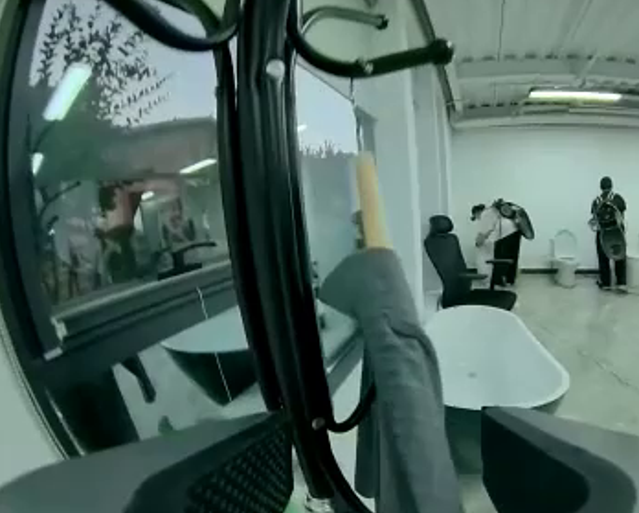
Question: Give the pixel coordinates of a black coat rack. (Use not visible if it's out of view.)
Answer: column 274, row 252

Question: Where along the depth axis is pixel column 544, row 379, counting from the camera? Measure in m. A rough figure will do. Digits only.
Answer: 0.79

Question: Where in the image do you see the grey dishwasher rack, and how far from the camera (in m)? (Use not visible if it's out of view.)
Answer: not visible

